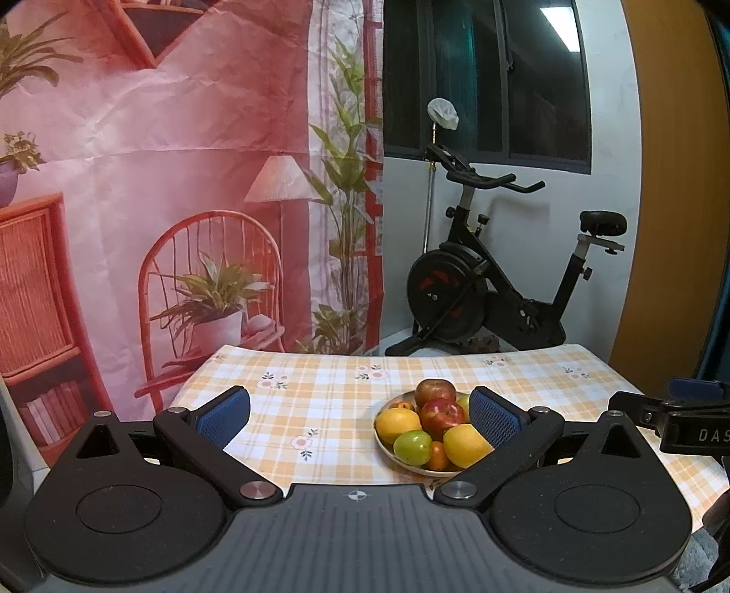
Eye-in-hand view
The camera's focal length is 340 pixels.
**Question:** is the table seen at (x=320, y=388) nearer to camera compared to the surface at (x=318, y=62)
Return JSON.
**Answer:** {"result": true}

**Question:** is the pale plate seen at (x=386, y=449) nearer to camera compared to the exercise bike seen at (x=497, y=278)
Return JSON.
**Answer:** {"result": true}

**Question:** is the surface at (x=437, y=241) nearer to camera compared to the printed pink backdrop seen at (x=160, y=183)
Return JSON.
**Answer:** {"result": false}

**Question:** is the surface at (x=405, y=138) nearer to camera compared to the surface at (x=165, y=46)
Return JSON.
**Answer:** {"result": false}

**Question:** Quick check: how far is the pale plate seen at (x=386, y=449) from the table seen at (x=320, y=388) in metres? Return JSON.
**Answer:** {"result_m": 0.220}

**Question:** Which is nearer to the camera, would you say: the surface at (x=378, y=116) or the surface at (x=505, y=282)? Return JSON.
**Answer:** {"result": "surface at (x=378, y=116)"}

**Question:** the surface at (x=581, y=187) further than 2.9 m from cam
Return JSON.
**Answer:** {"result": false}

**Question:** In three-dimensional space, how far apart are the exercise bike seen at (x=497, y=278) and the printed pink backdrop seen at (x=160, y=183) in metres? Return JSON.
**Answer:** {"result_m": 1.328}

